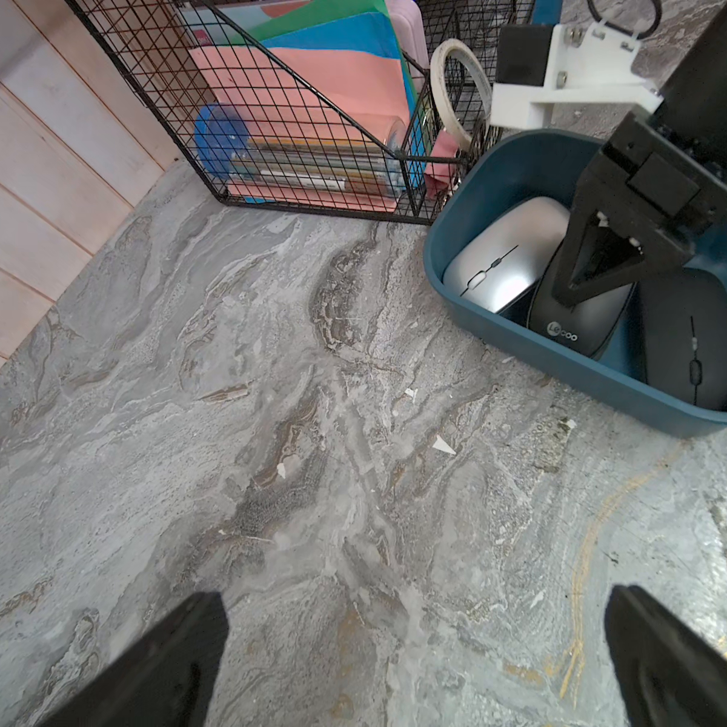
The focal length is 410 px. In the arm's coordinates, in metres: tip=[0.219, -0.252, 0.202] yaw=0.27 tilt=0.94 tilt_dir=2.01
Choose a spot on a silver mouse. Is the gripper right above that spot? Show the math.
Silver mouse: pixel (504, 264)
Spot straight below the gripper: (481, 589)
Offset right in the picture ≈ 0.035 m
Offset up in the picture ≈ 0.201 m
Picture right, in the arm's axes = (cos(yaw), sin(yaw)) = (cos(0.27), sin(0.27)) = (0.964, 0.267)
Picture up, in the arm's axes = (-sin(yaw), cos(yaw)) = (-0.267, 0.964)
Move = offset right × picture right + offset up × picture up = 0.035 × (0.964, 0.267) + 0.201 × (-0.267, 0.964) = (-0.020, 0.203) m
Target = tip + move = (0.219, -0.252) + (-0.020, 0.203) = (0.199, -0.049) m
Length of the move = √((-0.020)² + 0.203²) = 0.204 m
Lined up (within 0.02 m)? 0.204 ≥ 0.02, so no
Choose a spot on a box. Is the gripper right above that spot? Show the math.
Box: pixel (630, 391)
Spot straight below the gripper: (481, 589)
Offset right in the picture ≈ 0.097 m
Offset up in the picture ≈ 0.097 m
Picture right, in the arm's axes = (cos(yaw), sin(yaw)) = (cos(0.27), sin(0.27)) = (0.964, 0.267)
Picture up, in the arm's axes = (-sin(yaw), cos(yaw)) = (-0.267, 0.964)
Move = offset right × picture right + offset up × picture up = 0.097 × (0.964, 0.267) + 0.097 × (-0.267, 0.964) = (0.068, 0.119) m
Target = tip + move = (0.219, -0.252) + (0.068, 0.119) = (0.287, -0.133) m
Length of the move = √(0.068² + 0.119²) = 0.137 m
Lined up (within 0.02 m)? 0.137 ≥ 0.02, so no
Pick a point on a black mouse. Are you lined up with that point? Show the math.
Black mouse: pixel (690, 339)
Spot straight below the gripper: (481, 589)
Offset right in the picture ≈ 0.151 m
Offset up in the picture ≈ 0.140 m
Picture right, in the arm's axes = (cos(yaw), sin(yaw)) = (cos(0.27), sin(0.27)) = (0.964, 0.267)
Picture up, in the arm's axes = (-sin(yaw), cos(yaw)) = (-0.267, 0.964)
Move = offset right × picture right + offset up × picture up = 0.151 × (0.964, 0.267) + 0.140 × (-0.267, 0.964) = (0.108, 0.175) m
Target = tip + move = (0.219, -0.252) + (0.108, 0.175) = (0.327, -0.077) m
Length of the move = √(0.108² + 0.175²) = 0.206 m
Lined up (within 0.02 m)? 0.206 ≥ 0.02, so no
